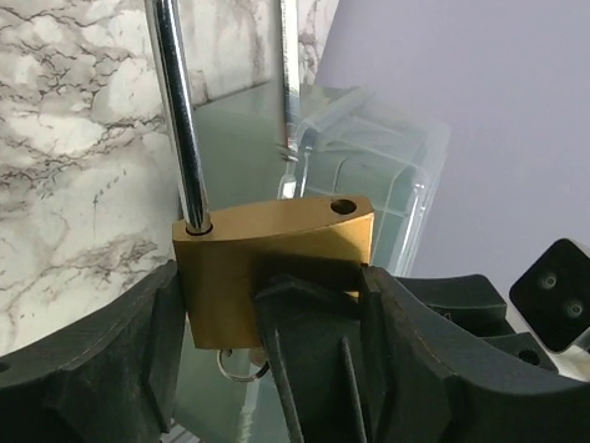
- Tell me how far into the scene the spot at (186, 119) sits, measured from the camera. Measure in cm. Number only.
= 11.6
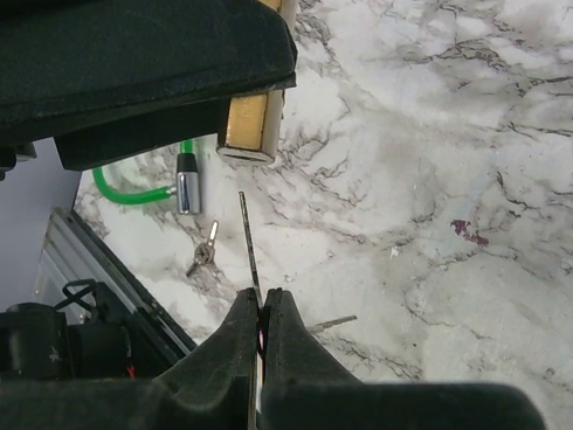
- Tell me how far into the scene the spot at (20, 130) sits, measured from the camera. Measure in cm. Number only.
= 8.8
